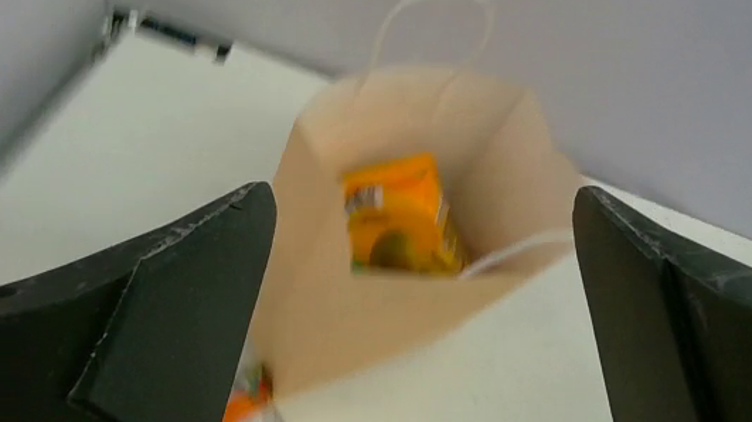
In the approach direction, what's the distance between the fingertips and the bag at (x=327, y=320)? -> Looks like 0.046 metres.
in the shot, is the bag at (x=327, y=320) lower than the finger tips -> Yes.
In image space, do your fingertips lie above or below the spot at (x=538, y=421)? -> The fingertips appear above the spot at (x=538, y=421) in the photo.
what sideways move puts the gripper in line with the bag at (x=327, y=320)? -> Something like 0.065 metres to the left.
